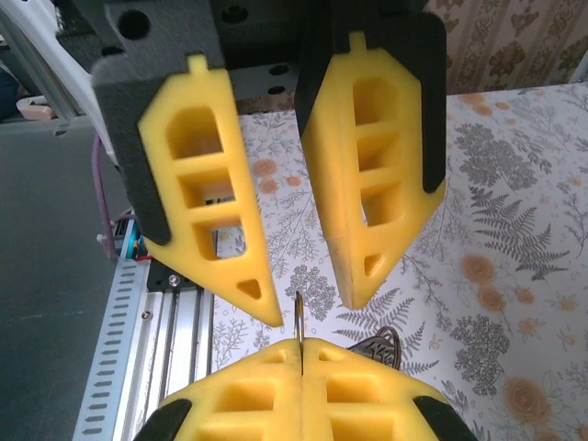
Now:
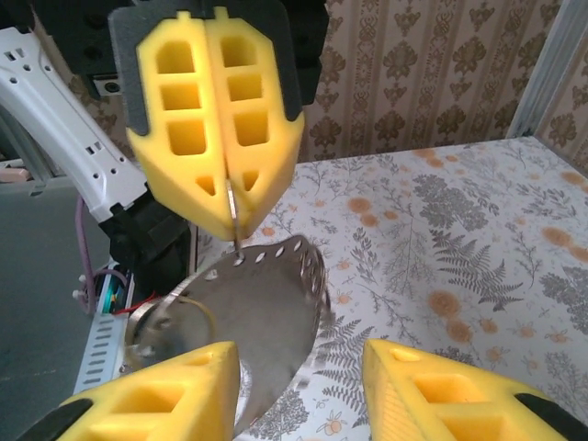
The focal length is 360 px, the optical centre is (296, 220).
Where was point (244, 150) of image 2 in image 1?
moved
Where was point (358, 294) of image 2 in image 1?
hidden
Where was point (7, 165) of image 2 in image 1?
[31, 102]
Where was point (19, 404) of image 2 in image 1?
[52, 340]
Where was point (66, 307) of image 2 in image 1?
[91, 250]
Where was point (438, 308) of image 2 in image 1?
[471, 273]
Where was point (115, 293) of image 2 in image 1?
[137, 239]
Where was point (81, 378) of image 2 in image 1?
[106, 320]
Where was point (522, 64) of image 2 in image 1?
out of view
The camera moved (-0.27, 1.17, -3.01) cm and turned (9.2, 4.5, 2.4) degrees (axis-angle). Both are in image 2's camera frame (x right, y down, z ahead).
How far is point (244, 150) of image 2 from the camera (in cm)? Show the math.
Match in image 1: it moved, so can't triangulate
Depth by eye: about 10.5 cm
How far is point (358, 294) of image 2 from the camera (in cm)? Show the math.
Match in image 1: hidden, so can't triangulate
Depth by eye: about 48.0 cm
